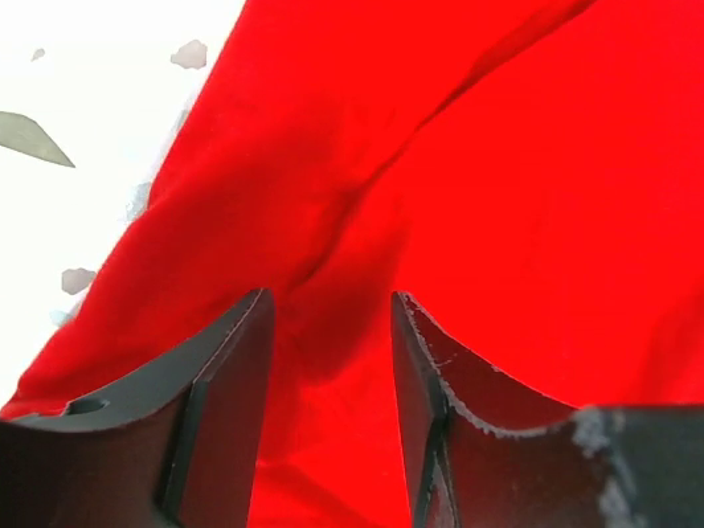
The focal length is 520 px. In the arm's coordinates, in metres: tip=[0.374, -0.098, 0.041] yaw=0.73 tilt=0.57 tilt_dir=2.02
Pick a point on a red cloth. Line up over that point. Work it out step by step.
Red cloth: pixel (457, 158)
Going straight down, the gripper lands at: (320, 266)
Gap right in the picture ≈ 0.045 m
Gap up in the picture ≈ 0.035 m
Picture right, in the arm's axes = (cos(yaw), sin(yaw)) = (cos(0.73), sin(0.73)) = (0.745, 0.667)
Picture up, in the arm's axes = (-sin(yaw), cos(yaw)) = (-0.667, 0.745)
Move = gap right × picture right + gap up × picture up = 0.045 × (0.745, 0.667) + 0.035 × (-0.667, 0.745) = (0.010, 0.056) m
New position = tip + move = (0.374, -0.098) + (0.010, 0.056) = (0.384, -0.042) m
Length of the move = √(0.010² + 0.056²) = 0.057 m
Lined up before the move (within 0.02 m)? 0.057 ≥ 0.02, so no
